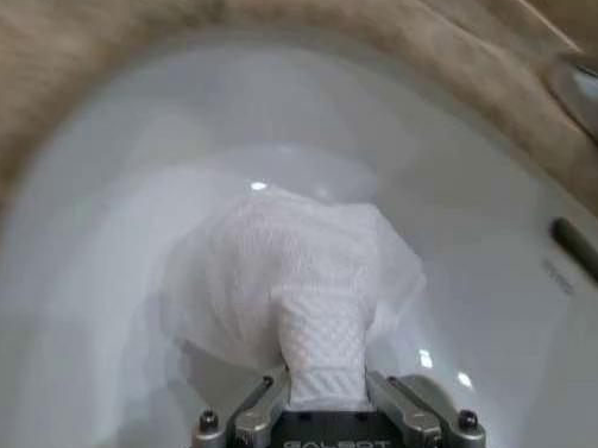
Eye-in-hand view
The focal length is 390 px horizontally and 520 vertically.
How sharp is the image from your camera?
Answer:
Somewhat blurry and soft.
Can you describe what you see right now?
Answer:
My gripper is holding a bunched white cloth inside a white sink set in a brownish countertop.
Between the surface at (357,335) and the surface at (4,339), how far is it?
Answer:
160 millimeters
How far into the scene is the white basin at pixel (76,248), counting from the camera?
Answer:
216 millimeters
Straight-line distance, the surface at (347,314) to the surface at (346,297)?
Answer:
7 millimeters
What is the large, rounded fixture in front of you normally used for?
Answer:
It is a sink, normally used for washing hands or rinsing things with water.
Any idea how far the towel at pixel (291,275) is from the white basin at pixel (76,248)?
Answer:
127 millimeters
